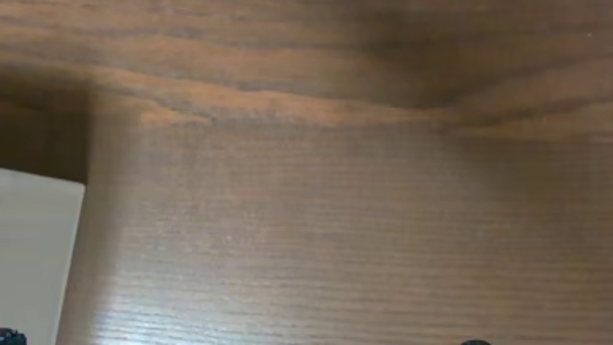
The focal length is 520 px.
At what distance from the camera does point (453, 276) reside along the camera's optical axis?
0.977 feet

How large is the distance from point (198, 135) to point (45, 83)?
4.00 inches

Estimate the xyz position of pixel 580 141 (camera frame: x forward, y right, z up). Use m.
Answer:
(0.308, 0.151, 0.017)

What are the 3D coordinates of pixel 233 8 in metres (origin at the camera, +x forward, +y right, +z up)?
(0.308, -0.044, 0.098)

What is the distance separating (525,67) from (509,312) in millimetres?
138

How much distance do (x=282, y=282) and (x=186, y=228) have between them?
0.064 metres

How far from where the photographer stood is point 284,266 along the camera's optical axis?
294 mm

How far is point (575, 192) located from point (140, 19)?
0.270m

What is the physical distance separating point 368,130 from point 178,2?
0.138 metres

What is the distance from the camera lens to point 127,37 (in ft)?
0.995

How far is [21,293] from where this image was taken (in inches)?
9.28

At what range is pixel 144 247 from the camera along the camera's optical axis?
0.291 metres

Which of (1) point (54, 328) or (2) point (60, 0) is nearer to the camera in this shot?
(1) point (54, 328)

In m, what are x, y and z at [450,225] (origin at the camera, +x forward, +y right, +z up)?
(0.300, 0.079, -0.030)

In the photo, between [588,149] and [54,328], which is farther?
[588,149]

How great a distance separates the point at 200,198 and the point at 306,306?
3.41 inches

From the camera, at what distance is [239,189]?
29.7cm

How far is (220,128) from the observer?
0.300m

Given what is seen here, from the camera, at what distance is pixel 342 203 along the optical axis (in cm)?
29.9

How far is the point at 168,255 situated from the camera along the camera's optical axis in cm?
29.2
